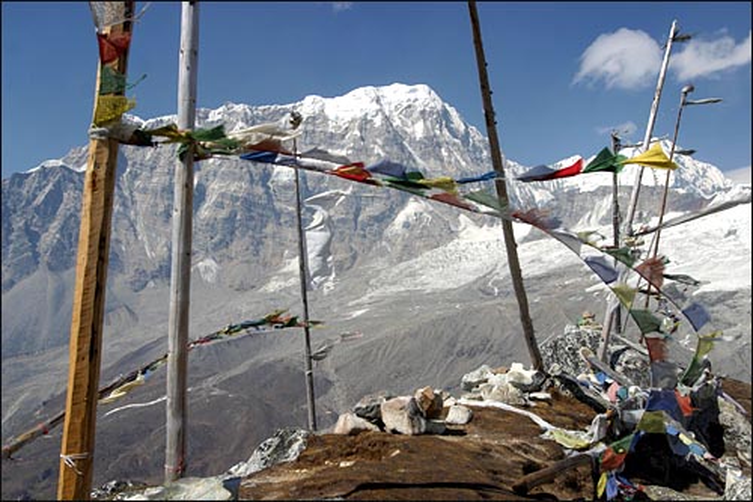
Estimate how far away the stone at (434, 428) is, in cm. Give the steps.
Opposite edges: (425, 427), (446, 427)
Physical span: about 27.0 cm
Span in pixels = 446 - 425 = 21 px
Focal length: about 580 px
Depth = focal length * physical span / span in pixels = 580 * 27.0 / 21 = 745.7 cm
